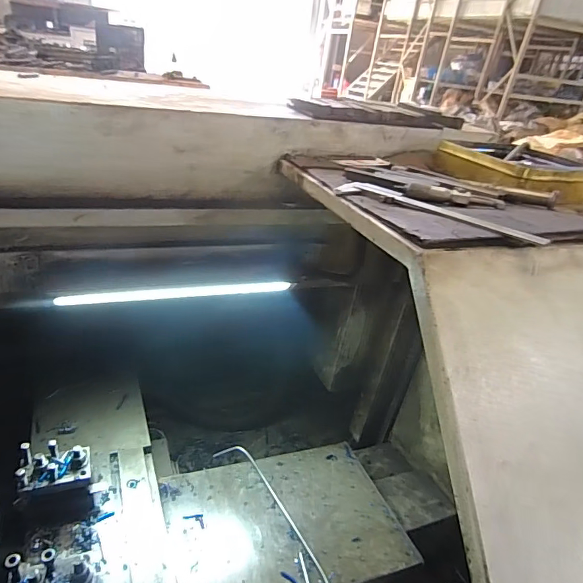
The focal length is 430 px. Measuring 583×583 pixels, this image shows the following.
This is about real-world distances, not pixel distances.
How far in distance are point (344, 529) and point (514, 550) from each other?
510mm

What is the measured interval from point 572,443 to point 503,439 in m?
0.080

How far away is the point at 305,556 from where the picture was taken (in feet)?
2.394

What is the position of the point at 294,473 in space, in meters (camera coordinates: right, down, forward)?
(0.004, 0.385, 0.890)

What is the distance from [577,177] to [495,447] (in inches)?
17.63

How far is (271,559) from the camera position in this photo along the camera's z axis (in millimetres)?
715

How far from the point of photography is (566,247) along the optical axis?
1.525 feet

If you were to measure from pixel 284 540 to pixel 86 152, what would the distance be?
0.706 metres

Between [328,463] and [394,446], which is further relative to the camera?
[394,446]

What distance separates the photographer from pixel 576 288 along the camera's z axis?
0.453 meters

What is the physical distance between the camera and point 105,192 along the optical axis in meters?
0.602

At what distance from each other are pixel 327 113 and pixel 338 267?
279mm

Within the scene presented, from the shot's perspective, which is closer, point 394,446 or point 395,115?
point 395,115

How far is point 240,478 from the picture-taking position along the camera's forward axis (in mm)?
848

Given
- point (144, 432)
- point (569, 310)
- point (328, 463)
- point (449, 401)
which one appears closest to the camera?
point (449, 401)

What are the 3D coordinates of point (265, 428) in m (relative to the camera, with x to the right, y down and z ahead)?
(-0.084, 0.417, 1.279)

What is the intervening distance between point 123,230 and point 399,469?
82.9cm

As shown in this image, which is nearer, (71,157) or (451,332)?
(451,332)

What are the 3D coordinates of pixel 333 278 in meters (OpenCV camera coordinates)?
(0.078, -0.024, 0.860)

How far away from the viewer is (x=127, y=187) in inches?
23.97

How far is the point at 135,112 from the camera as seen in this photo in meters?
0.565

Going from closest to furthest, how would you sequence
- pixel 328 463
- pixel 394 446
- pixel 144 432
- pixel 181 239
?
pixel 181 239 < pixel 144 432 < pixel 328 463 < pixel 394 446

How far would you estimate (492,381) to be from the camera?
0.383m
